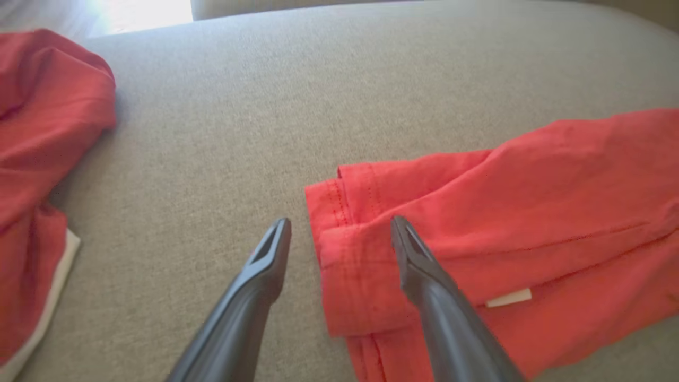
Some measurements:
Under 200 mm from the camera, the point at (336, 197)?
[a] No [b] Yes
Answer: [b] Yes
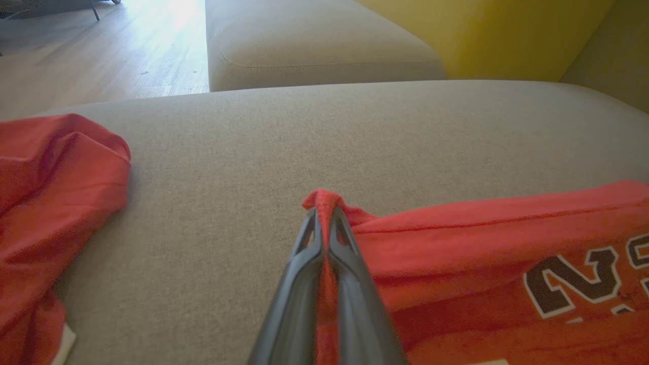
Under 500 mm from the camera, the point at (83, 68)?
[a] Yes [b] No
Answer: [b] No
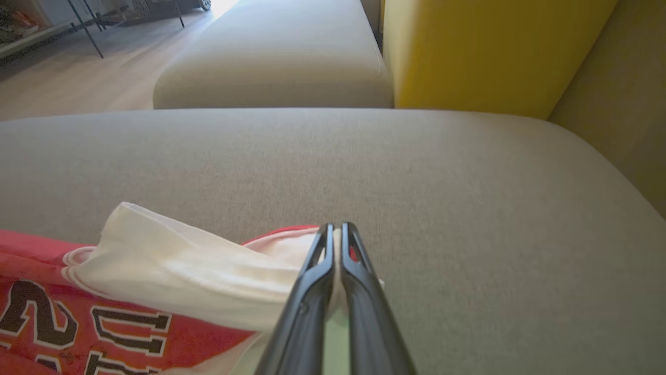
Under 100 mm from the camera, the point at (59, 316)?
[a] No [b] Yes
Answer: [a] No
